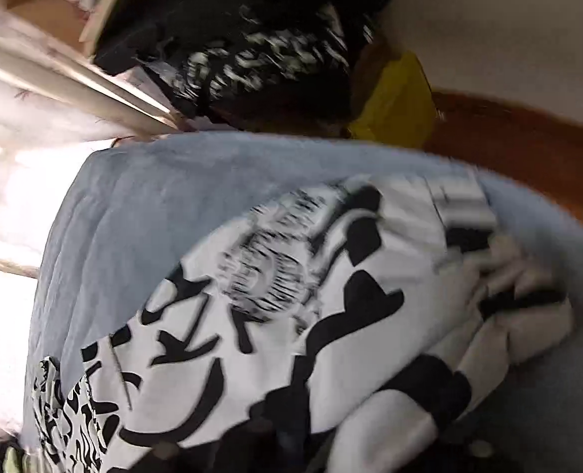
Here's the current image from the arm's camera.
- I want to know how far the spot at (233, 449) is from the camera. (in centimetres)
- 6.3 cm.
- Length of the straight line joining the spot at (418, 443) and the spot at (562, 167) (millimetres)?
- 932 mm.
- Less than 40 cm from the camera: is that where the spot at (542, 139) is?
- No.
